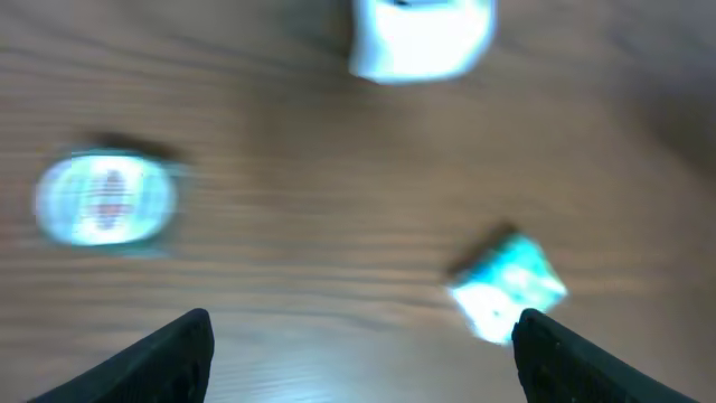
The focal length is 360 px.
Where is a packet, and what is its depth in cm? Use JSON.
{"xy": [509, 288], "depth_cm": 29.4}
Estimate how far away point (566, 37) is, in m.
0.355
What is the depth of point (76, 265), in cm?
23.8
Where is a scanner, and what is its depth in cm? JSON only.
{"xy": [420, 39], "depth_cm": 24.7}
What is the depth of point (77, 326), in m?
0.235
